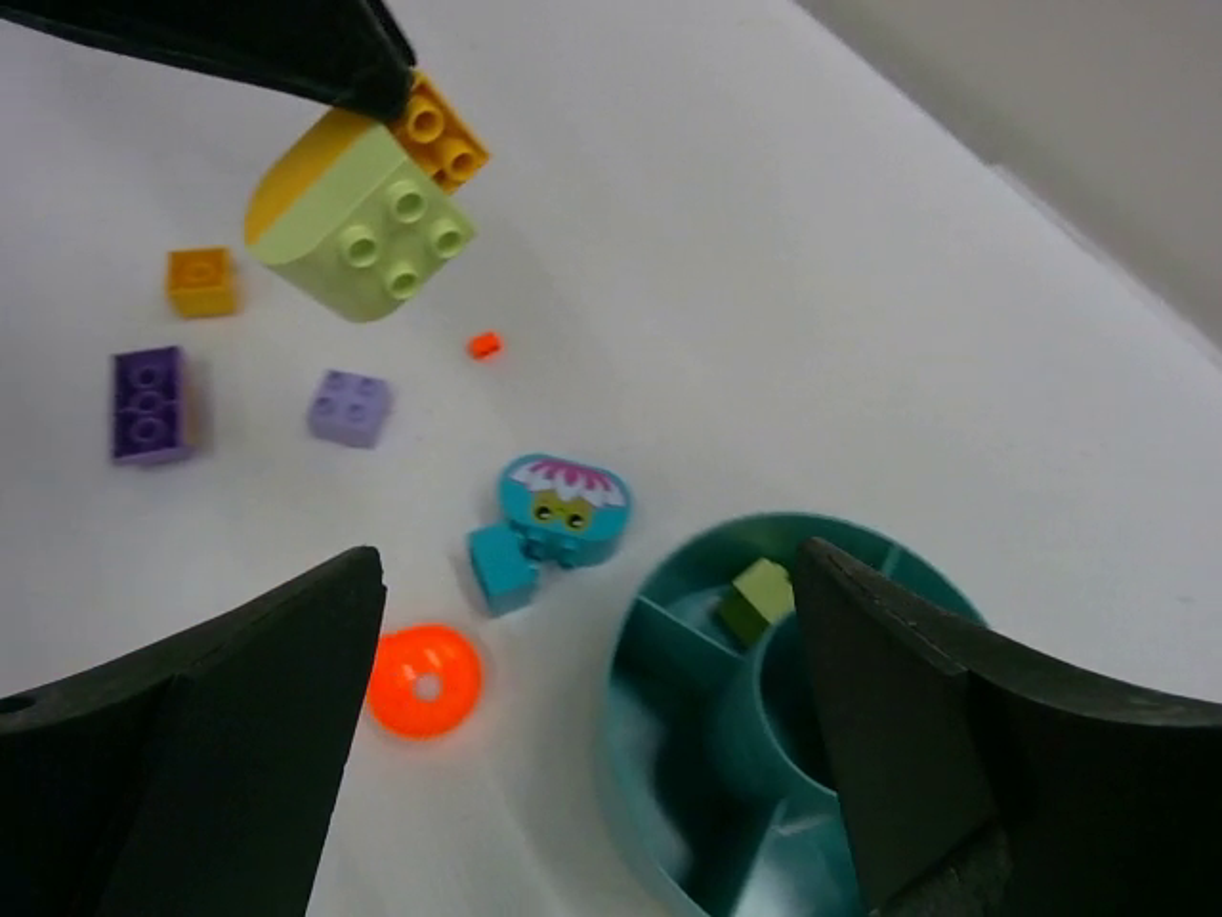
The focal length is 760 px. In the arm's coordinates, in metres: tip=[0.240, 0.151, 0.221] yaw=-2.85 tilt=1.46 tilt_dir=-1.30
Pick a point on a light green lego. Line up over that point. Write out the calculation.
Light green lego: pixel (367, 258)
Where the gripper would land: (534, 774)
Gap right in the picture ≈ -0.056 m
Gap up in the picture ≈ 0.078 m
Picture right, in the arm's axes = (cos(yaw), sin(yaw)) = (cos(-2.85), sin(-2.85)) = (-0.958, -0.287)
Picture up, in the arm's axes = (-sin(yaw), cos(yaw)) = (0.287, -0.958)
Move = gap right × picture right + gap up × picture up = -0.056 × (-0.958, -0.287) + 0.078 × (0.287, -0.958) = (0.076, -0.059) m
Goal = tip + move = (0.240, 0.151) + (0.076, -0.059) = (0.316, 0.092) m
Distance to move = √(0.076² + (-0.059)²) = 0.096 m
Lined up before the move (within 0.02 m)? 0.096 ≥ 0.02, so no
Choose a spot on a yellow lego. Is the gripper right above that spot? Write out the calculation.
Yellow lego: pixel (201, 287)
Where the gripper would land: (534, 774)
Gap right in the picture ≈ -0.192 m
Gap up in the picture ≈ 0.237 m
Picture right, in the arm's axes = (cos(yaw), sin(yaw)) = (cos(-2.85), sin(-2.85)) = (-0.958, -0.287)
Picture up, in the arm's axes = (-sin(yaw), cos(yaw)) = (0.287, -0.958)
Move = gap right × picture right + gap up × picture up = -0.192 × (-0.958, -0.287) + 0.237 × (0.287, -0.958) = (0.252, -0.172) m
Goal = tip + move = (0.240, 0.151) + (0.252, -0.172) = (0.492, -0.021) m
Distance to move = √(0.252² + (-0.172)²) = 0.305 m
Lined up (within 0.02 m)? 0.305 ≥ 0.02, so no
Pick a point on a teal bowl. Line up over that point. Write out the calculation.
Teal bowl: pixel (715, 778)
Where the gripper would land: (534, 774)
Gap right in the picture ≈ 0.065 m
Gap up in the picture ≈ -0.009 m
Picture right, in the arm's axes = (cos(yaw), sin(yaw)) = (cos(-2.85), sin(-2.85)) = (-0.958, -0.287)
Picture up, in the arm's axes = (-sin(yaw), cos(yaw)) = (0.287, -0.958)
Move = gap right × picture right + gap up × picture up = 0.065 × (-0.958, -0.287) + (-0.009) × (0.287, -0.958) = (-0.065, -0.010) m
Goal = tip + move = (0.240, 0.151) + (-0.065, -0.010) = (0.175, 0.141) m
Distance to move = √((-0.065)² + (-0.010)²) = 0.066 m
Lined up before the move (within 0.02 m)? 0.066 ≥ 0.02, so no
